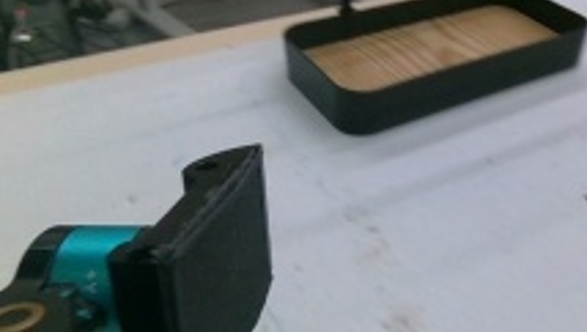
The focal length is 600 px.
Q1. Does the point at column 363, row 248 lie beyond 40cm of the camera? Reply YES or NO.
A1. NO.

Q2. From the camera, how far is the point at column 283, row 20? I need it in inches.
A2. Looks like 20.5in.

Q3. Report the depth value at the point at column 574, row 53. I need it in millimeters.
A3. About 381mm.

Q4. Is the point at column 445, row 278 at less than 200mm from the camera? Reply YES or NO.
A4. NO.

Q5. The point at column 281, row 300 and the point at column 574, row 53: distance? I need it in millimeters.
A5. Around 269mm, point to point.

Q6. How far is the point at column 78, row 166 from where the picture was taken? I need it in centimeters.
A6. About 33.8cm.

